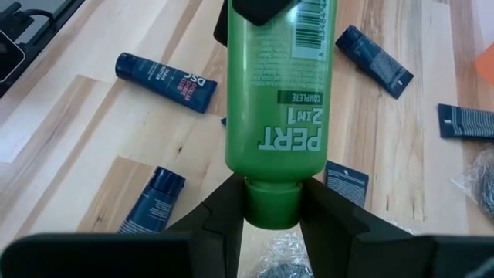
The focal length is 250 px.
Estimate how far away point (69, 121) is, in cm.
25.9
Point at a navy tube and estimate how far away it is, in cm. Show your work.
Pixel: (175, 84)
Edge pixels: (116, 66), (210, 98)
Span in the image = sqrt((210 - 116)^2 + (98 - 66)^2) = 99 px
Actual span: about 10.3 cm
Distance from the camera = focal length * actual span / span in the image = 250 * 10.3 / 99 = 26.0 cm
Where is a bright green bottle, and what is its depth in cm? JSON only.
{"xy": [280, 51], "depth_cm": 7.7}
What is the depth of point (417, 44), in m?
0.347
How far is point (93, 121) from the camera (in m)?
0.261
